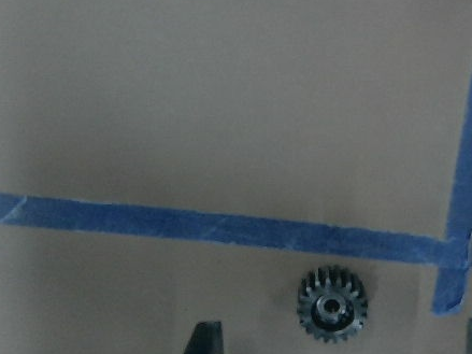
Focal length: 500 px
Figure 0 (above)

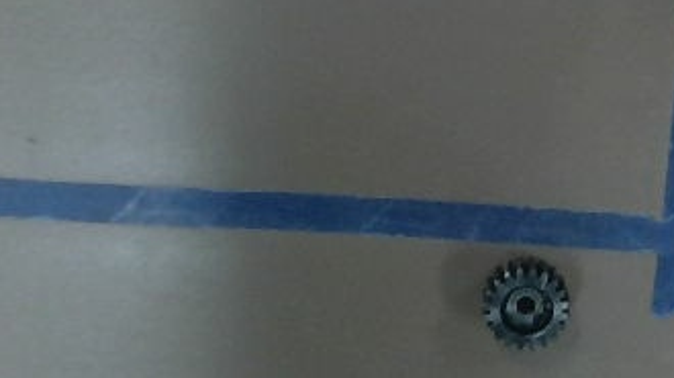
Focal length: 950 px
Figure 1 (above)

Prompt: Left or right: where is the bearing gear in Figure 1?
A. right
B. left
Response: A. right

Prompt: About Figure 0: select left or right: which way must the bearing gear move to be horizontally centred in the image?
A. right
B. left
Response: B. left

